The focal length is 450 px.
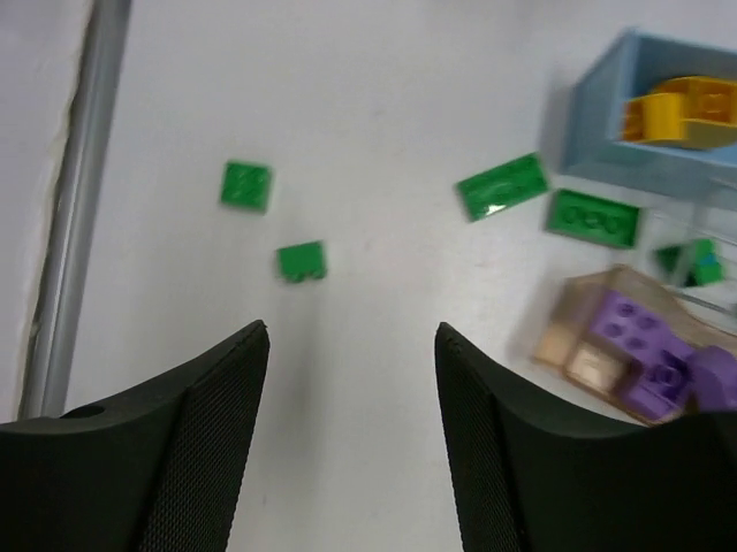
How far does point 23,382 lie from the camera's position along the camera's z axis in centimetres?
33.0

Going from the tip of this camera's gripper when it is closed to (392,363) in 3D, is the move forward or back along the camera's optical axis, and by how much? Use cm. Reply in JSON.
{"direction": "forward", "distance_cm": 18.5}

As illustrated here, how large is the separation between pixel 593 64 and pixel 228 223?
0.288 meters

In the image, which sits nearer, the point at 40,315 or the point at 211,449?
the point at 211,449

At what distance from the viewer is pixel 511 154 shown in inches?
13.59

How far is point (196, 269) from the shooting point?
1.107 ft

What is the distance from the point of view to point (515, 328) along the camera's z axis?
1.105 ft

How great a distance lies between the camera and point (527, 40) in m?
0.351

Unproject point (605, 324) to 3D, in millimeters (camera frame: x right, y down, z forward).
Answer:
(156, 28, 295)

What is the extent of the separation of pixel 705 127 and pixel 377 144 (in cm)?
22.7

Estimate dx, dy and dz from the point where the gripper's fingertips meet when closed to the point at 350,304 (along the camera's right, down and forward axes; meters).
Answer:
(-0.007, -0.001, 0.188)

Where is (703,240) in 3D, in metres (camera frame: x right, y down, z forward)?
(0.232, -0.029, 0.309)

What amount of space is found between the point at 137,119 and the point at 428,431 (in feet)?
1.066

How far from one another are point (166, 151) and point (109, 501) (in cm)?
33.3

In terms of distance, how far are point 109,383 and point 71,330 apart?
49 mm

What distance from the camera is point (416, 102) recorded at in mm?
347

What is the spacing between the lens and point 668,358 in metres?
0.316

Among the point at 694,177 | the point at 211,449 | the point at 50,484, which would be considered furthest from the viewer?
the point at 694,177

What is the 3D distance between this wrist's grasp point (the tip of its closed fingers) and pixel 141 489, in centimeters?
8.8

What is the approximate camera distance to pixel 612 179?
333 mm

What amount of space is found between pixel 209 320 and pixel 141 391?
0.847 feet

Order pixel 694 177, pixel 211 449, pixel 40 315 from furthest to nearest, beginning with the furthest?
pixel 40 315, pixel 694 177, pixel 211 449

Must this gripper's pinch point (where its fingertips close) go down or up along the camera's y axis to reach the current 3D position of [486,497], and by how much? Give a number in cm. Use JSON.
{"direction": "down", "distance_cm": 2.4}

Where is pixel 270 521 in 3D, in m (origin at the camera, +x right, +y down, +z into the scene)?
(-0.072, 0.174, 0.326)

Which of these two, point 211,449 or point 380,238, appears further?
point 380,238

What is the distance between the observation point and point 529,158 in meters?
0.336

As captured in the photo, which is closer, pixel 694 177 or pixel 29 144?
pixel 694 177
